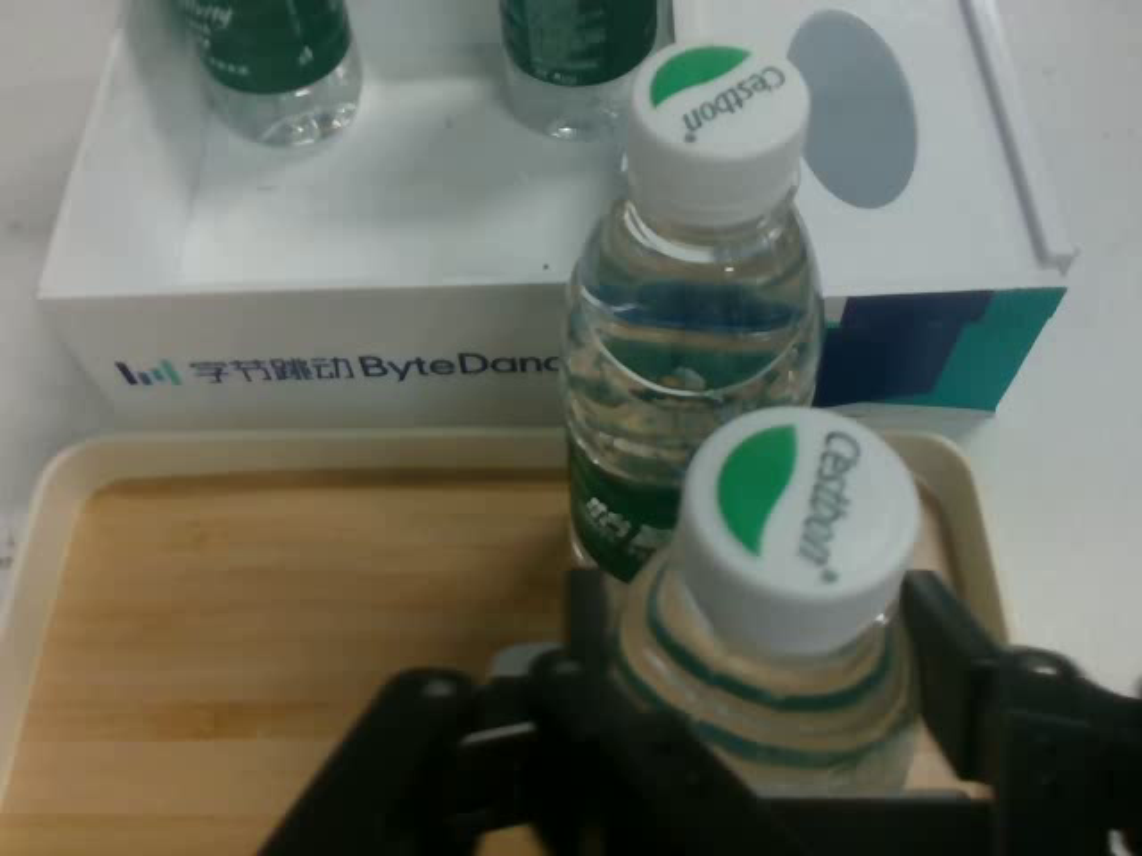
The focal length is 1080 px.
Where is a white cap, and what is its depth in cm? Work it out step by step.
Position in the image: (719, 111)
Edge pixels: (705, 227), (728, 47)
Apparent size = √((728 - 705)² + (227 - 47)²) = 181 px
Physical size ≈ 3.3 cm
Distance = focal length · physical size / apparent size = 1080 · 3.3 / 181 = 19.7 cm
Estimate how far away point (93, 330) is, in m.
0.33
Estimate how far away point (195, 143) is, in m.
0.44
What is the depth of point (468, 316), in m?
0.33
